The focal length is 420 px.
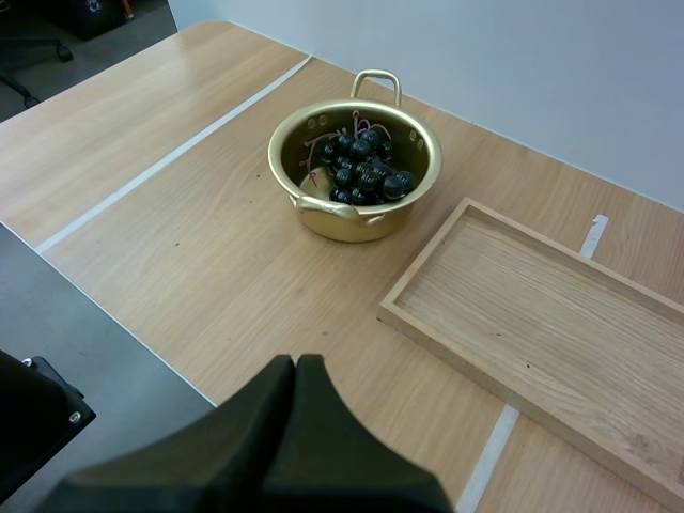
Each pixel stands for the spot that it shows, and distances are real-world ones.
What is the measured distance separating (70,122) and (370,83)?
1.313 feet

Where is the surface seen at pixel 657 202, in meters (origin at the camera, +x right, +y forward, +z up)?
(0.348, 0.459, 0.065)

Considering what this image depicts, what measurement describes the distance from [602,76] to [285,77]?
0.396 metres

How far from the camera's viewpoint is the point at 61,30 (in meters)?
2.010

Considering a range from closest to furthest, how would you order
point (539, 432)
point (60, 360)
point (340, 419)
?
point (340, 419), point (539, 432), point (60, 360)

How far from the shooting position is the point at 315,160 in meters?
0.461

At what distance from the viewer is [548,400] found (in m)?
0.324

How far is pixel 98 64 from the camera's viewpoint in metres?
1.847

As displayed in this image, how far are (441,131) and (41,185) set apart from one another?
476 millimetres

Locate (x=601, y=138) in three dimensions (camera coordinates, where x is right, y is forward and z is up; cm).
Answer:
(28.0, 45.3, 13.5)

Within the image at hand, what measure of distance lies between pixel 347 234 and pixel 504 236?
16.0 cm

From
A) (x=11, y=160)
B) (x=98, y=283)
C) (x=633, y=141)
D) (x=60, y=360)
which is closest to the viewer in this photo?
(x=98, y=283)

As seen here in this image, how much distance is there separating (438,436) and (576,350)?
14.2cm

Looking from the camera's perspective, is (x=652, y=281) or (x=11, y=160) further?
(x=11, y=160)

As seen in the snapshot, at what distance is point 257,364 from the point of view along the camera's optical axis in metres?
0.345

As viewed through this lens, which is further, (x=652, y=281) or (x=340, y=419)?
(x=652, y=281)

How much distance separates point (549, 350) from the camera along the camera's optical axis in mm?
348

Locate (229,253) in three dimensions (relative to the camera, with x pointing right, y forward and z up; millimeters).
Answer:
(-117, 411, 7)

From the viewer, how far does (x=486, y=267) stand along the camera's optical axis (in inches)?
15.58

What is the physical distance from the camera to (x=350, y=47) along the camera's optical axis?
57.4cm

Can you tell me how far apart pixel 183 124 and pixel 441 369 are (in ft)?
1.419

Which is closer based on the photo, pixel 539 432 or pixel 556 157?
pixel 539 432

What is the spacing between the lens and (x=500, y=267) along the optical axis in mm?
396
